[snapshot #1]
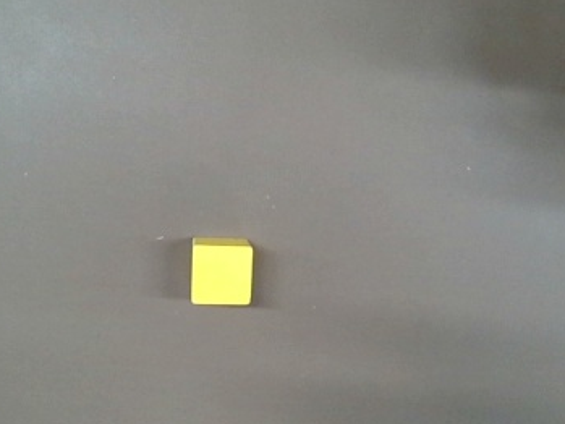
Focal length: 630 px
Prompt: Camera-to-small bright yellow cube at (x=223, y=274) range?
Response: Approx. 0.517 m.

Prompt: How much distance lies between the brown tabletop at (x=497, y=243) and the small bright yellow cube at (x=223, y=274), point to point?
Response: Approx. 0.254 m.

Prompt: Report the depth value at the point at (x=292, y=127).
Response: Approx. 0.558 m.

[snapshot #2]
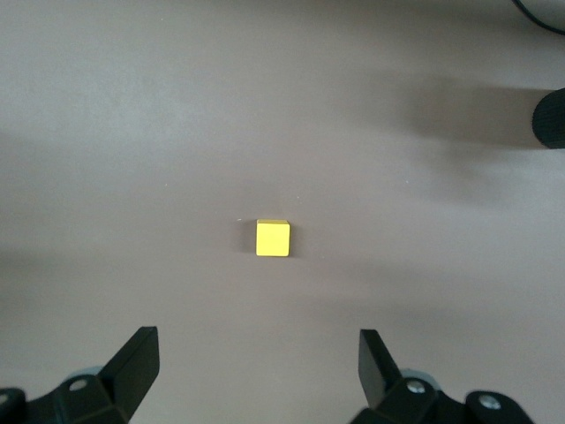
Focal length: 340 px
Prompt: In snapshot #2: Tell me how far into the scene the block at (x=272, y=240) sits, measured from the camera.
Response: Approx. 0.521 m.

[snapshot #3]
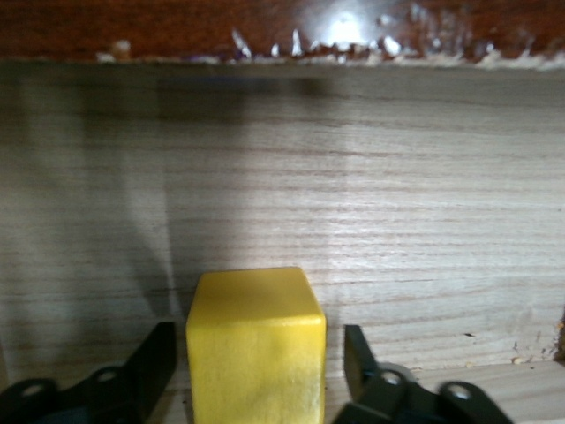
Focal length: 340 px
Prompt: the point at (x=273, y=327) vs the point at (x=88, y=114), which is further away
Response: The point at (x=88, y=114).

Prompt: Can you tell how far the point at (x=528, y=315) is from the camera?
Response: Approx. 0.189 m.

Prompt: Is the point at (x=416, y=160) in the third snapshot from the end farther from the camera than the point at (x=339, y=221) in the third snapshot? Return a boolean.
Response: True

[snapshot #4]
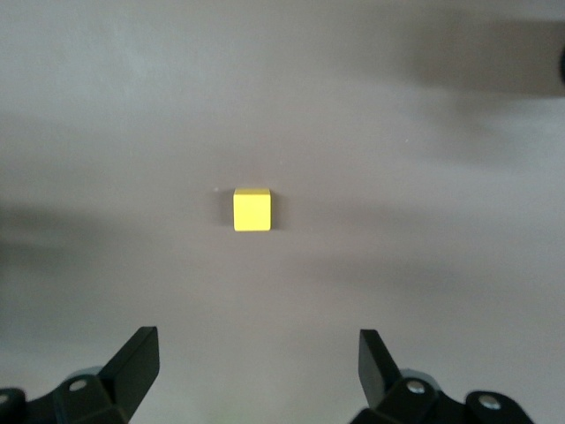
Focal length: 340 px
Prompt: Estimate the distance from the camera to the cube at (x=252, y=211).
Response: Approx. 0.461 m.

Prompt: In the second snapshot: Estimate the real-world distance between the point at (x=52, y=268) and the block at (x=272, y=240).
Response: Approx. 0.373 m.

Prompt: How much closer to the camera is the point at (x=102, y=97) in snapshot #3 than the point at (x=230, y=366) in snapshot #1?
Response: 0.432 m.

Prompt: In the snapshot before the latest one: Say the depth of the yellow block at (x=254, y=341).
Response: Approx. 0.115 m.

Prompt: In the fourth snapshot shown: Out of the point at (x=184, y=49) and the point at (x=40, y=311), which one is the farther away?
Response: The point at (x=40, y=311).

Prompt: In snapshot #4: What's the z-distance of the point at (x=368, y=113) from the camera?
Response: Approx. 0.477 m.

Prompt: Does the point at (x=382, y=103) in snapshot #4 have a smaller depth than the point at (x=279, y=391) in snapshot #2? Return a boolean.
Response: True

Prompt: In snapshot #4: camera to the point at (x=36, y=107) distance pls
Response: Approx. 0.467 m.

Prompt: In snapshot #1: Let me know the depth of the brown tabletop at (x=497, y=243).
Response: Approx. 0.583 m.

